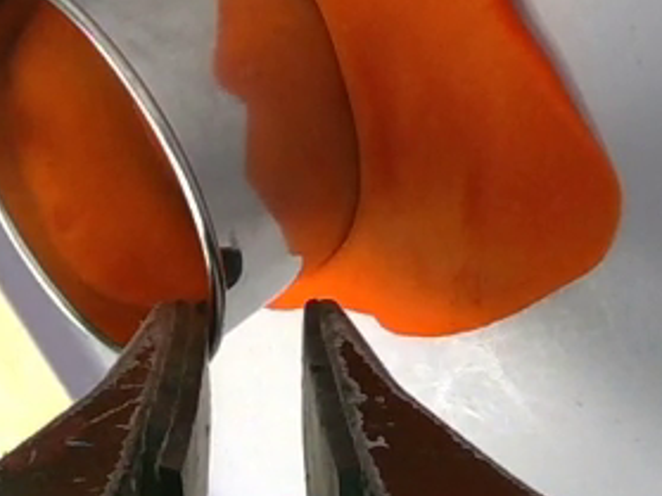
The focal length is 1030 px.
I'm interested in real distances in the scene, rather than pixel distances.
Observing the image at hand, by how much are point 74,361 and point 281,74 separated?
6.26 inches

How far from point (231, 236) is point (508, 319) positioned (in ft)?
0.144

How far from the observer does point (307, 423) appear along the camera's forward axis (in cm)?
13.5

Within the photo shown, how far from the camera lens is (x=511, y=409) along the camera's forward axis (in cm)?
16.2

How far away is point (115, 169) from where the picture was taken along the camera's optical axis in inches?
7.15

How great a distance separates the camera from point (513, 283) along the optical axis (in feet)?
0.482

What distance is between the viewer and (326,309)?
0.138 meters

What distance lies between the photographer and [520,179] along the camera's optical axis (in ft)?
0.448

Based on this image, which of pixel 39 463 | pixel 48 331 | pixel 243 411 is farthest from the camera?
pixel 48 331

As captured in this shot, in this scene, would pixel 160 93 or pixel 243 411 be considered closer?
pixel 160 93

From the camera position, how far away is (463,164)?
14.2 cm

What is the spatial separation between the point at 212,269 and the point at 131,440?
0.046m

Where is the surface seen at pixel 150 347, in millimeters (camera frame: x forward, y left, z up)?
(121, 21, -12)

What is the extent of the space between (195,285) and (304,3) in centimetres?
5.8

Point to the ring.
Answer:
(160, 55)

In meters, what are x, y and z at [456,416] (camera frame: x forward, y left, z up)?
(0.173, -0.021, -0.028)

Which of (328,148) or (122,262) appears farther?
(122,262)

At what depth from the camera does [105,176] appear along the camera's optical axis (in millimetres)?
181
